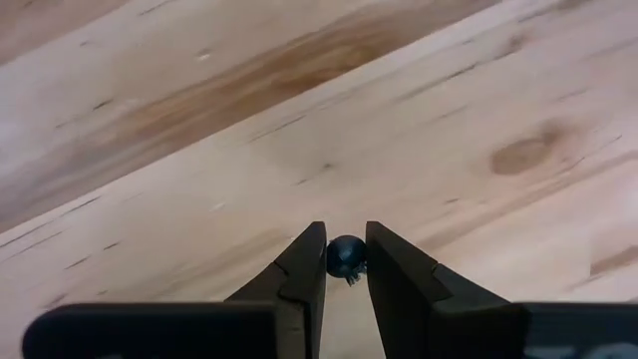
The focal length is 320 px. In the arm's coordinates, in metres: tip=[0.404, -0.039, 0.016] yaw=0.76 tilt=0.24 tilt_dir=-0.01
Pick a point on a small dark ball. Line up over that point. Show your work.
Small dark ball: pixel (346, 248)
Where the gripper would land: (350, 238)
Gap right in the picture: about -0.002 m
Gap up in the picture: about -0.001 m
Picture right, in the arm's axes = (cos(yaw), sin(yaw)) = (cos(0.76), sin(0.76)) = (0.725, 0.689)
Picture up, in the arm's axes = (-sin(yaw), cos(yaw)) = (-0.689, 0.725)
Move = gap right * picture right + gap up * picture up = -0.002 * (0.725, 0.689) + (-0.001) * (-0.689, 0.725) = (-0.001, -0.002) m
Target = tip + move = (0.404, -0.039) + (-0.001, -0.002) = (0.403, -0.041) m
Distance to move = sqrt((-0.001)^2 + (-0.002)^2) = 0.002 m
Lined up to begin with (within 0.02 m)? 0.002 < 0.02, so yes
